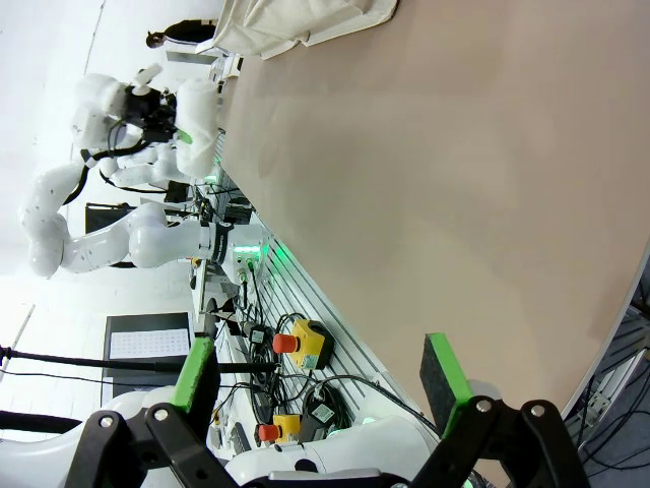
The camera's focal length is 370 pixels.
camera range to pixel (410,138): 30.8 cm
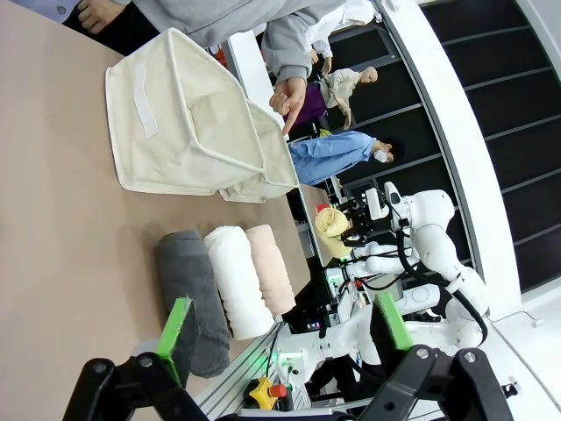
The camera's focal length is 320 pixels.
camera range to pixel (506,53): 346.0 cm
